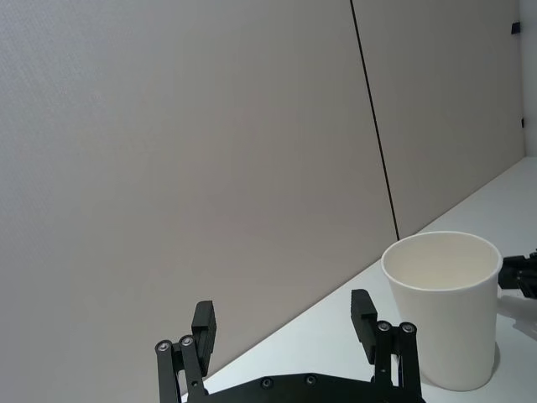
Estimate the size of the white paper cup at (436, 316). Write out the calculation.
Actual size ≈ 12.8 cm
Edges: (431, 380), (444, 231)
Apparent size = sqrt((444 - 431)^2 + (380 - 231)^2) = 150 px
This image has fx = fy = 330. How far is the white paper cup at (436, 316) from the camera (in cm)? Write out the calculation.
Depth = focal length * actual size / apparent size = 330 * 12.8 / 150 = 28.2 cm
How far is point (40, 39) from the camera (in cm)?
26.0
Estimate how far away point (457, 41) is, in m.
0.53
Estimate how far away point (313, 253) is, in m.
0.43
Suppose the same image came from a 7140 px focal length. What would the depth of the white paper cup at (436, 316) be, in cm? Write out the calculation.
Depth = focal length * actual size / apparent size = 7140 * 12.8 / 150 = 609.3 cm
